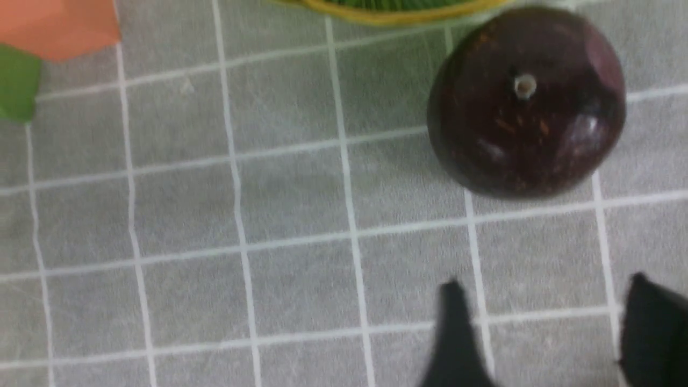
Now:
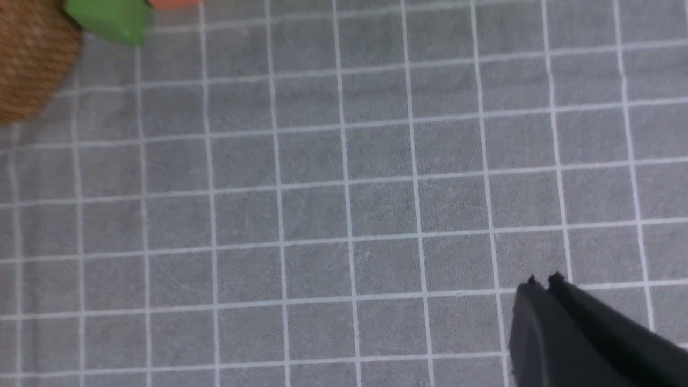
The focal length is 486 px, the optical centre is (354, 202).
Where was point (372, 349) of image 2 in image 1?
out of view
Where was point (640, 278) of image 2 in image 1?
out of view
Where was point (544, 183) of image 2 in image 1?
out of view
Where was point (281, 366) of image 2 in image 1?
out of view
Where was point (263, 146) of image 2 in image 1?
[225, 273]
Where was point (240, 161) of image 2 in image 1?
[192, 300]
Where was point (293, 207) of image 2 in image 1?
[281, 376]
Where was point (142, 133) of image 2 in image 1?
[42, 262]
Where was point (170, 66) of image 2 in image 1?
[76, 151]
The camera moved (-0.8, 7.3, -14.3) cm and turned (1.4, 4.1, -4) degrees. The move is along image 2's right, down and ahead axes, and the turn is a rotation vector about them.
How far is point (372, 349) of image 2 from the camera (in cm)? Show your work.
Match in image 1: out of view, so can't triangulate
Estimated depth ≈ 33.2 cm
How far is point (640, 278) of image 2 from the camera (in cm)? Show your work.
Match in image 1: out of view, so can't triangulate
Estimated depth ≈ 32.2 cm
